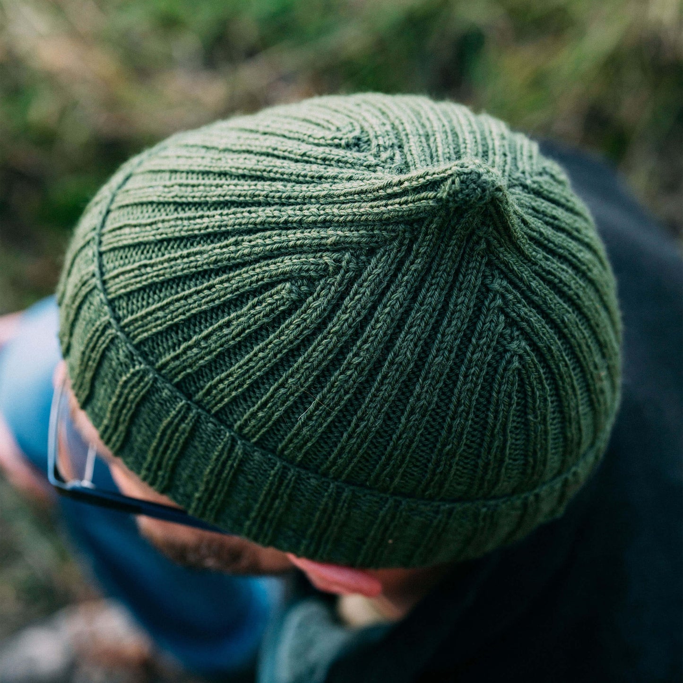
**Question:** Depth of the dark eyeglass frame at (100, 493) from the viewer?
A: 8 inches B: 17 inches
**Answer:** B

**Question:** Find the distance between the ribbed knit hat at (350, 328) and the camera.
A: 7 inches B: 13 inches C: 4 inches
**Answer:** B

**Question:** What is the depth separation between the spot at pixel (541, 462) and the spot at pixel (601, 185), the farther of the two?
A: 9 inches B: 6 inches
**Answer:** A

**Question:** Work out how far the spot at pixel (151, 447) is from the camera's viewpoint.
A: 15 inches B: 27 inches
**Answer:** A

